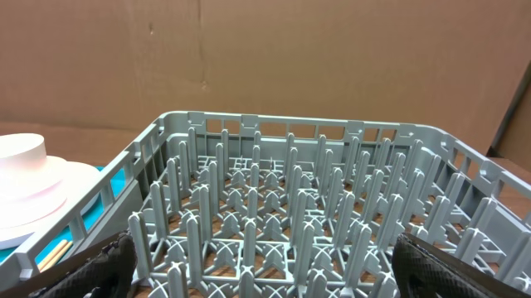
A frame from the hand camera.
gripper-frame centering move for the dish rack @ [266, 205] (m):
right: 0.003, down: 0.159
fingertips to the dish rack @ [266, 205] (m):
0.287
